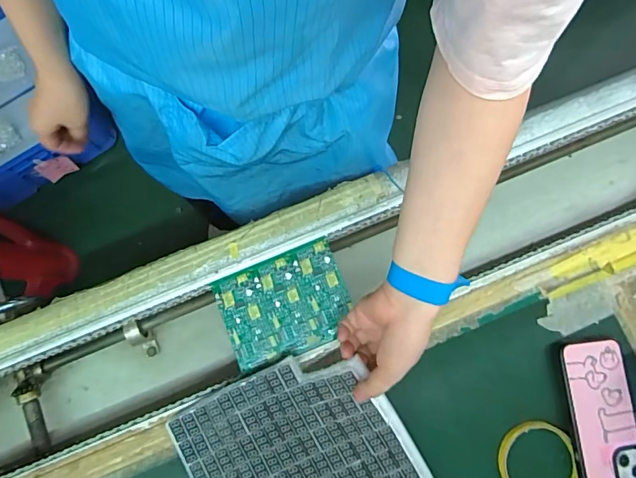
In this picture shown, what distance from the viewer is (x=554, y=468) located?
0.511 meters

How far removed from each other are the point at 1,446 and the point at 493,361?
0.638m

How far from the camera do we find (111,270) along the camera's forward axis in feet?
4.061

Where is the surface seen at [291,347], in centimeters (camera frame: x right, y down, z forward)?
(-3.2, 12.3, 52.3)

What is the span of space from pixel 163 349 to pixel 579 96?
64.4 cm

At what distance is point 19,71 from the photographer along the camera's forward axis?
4.144 feet

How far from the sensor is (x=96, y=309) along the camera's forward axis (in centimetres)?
51.8

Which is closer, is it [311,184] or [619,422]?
[619,422]

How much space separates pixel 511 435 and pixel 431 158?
33.8 cm

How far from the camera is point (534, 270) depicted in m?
0.538

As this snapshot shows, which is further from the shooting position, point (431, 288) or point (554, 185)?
point (554, 185)

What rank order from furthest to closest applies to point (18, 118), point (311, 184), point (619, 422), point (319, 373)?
1. point (18, 118)
2. point (311, 184)
3. point (619, 422)
4. point (319, 373)

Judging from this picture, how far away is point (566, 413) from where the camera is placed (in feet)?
1.660

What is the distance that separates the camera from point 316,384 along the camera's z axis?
0.458m

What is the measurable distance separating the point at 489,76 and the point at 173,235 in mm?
1112

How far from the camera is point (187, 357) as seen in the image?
2.038 feet

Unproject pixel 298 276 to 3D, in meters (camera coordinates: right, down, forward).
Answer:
(-0.024, 0.043, 0.540)

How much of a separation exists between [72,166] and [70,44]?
0.852 metres

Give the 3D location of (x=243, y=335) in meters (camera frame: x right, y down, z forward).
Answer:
(-0.089, 0.111, 0.527)

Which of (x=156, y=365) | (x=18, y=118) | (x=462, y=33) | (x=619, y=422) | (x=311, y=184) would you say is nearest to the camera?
(x=462, y=33)

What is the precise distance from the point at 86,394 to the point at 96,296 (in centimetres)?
18.4

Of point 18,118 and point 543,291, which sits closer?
point 543,291

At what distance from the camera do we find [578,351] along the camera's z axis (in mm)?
511
